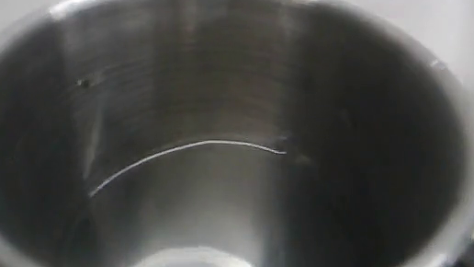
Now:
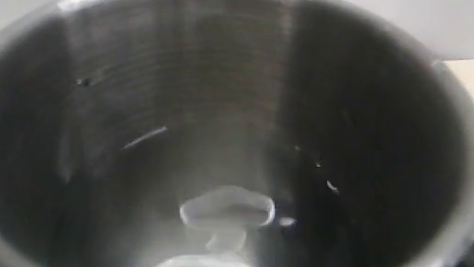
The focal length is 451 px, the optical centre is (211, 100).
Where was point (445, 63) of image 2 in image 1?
hidden
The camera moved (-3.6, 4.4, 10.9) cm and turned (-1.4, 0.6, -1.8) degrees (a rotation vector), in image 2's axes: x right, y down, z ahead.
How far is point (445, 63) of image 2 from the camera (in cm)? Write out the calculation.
In image 1: hidden, so can't triangulate
Depth ≈ 32.9 cm
